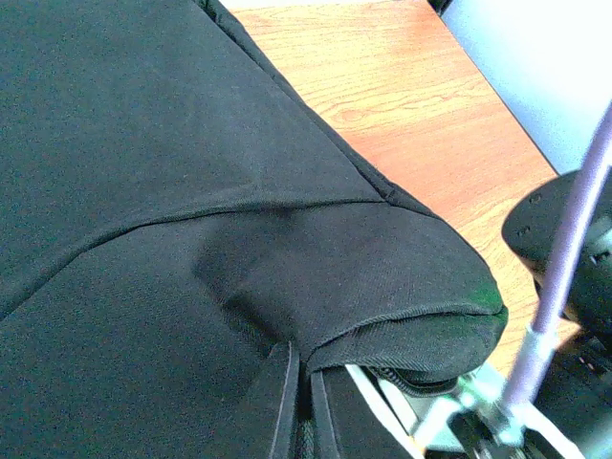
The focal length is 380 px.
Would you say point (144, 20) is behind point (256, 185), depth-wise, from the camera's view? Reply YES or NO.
YES
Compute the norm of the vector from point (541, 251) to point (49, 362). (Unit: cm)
22.5 centimetres
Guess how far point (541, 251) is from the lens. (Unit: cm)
16.5 centimetres
